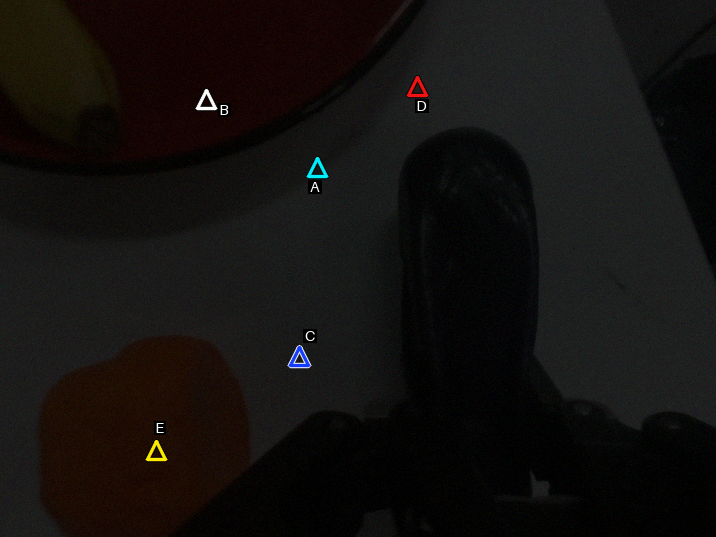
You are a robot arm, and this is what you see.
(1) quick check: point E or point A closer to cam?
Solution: point E
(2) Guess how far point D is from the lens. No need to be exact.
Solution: 26 cm
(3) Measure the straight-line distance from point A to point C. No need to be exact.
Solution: 7 cm
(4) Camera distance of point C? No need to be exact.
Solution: 24 cm
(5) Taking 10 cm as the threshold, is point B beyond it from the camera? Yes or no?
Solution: yes
